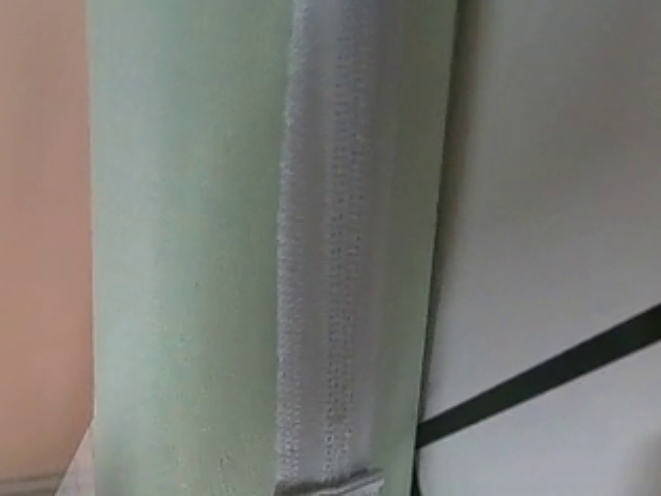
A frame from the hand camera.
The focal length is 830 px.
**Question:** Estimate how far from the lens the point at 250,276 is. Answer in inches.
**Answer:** 4.6 inches

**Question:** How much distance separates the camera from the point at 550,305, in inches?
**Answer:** 4.4 inches

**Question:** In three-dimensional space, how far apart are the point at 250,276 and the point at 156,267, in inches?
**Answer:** 0.8 inches

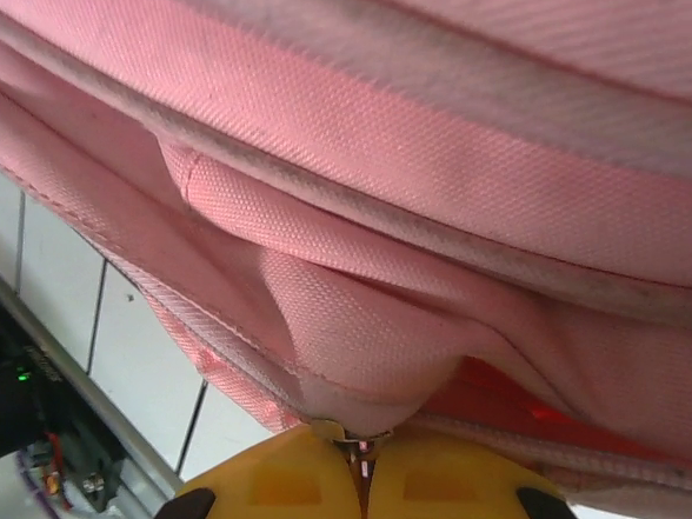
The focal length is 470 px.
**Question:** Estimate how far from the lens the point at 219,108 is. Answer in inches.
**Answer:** 3.0 inches

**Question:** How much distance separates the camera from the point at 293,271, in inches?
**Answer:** 2.9 inches

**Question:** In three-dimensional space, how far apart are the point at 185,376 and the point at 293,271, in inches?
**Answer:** 8.3 inches

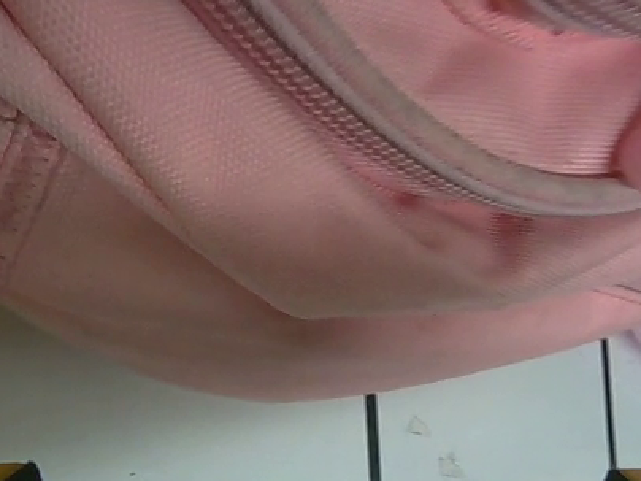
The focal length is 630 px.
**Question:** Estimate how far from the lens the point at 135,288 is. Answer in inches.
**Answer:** 4.1 inches

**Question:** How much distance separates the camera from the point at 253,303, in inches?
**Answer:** 4.3 inches

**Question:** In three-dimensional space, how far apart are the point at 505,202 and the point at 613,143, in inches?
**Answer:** 0.9 inches

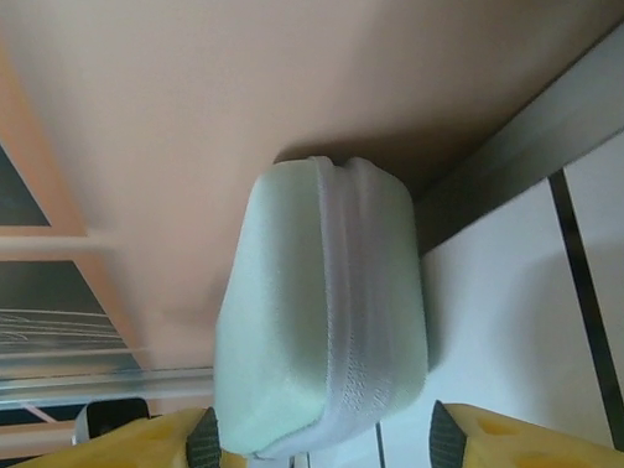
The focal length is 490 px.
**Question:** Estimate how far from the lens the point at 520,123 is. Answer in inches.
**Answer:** 4.8 inches

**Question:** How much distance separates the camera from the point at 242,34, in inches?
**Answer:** 3.6 inches

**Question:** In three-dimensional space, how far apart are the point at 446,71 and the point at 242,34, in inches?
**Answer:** 1.8 inches

